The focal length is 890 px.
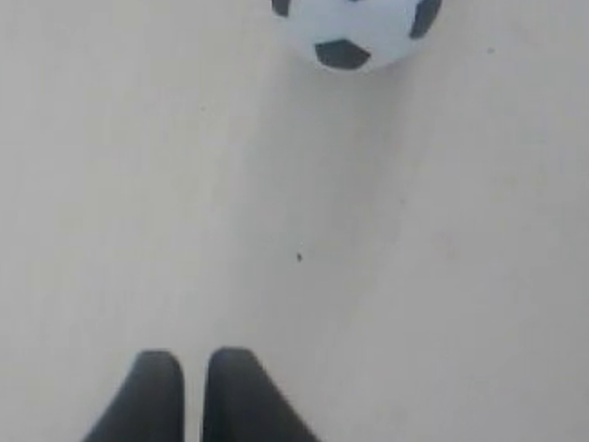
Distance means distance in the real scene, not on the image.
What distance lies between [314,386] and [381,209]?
0.047 metres

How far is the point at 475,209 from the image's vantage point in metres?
0.204

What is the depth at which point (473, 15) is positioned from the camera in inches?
7.80

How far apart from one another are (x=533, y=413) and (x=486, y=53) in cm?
8.0

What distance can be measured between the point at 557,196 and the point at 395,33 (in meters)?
0.054

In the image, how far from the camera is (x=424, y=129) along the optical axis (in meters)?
0.204

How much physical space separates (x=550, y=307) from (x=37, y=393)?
5.36 inches

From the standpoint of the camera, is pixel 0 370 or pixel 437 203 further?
pixel 0 370

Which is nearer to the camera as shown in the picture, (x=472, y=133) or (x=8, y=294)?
(x=472, y=133)

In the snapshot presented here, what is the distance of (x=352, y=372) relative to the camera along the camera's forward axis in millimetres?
217

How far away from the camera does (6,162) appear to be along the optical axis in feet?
0.768

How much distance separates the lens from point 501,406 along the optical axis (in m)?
0.208

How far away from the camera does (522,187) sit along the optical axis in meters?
0.201

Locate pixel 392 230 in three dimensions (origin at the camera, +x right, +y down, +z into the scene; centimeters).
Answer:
(2.2, 0.2, 20.9)

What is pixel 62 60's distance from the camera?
225mm

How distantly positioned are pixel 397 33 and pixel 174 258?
0.085 m

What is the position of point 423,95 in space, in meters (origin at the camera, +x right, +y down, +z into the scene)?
(0.028, -0.028, 0.203)

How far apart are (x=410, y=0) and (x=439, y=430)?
0.100 m

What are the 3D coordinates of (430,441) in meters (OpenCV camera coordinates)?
(0.031, 0.051, 0.214)

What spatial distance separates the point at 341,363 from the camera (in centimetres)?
21.7

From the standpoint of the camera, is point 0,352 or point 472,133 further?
point 0,352
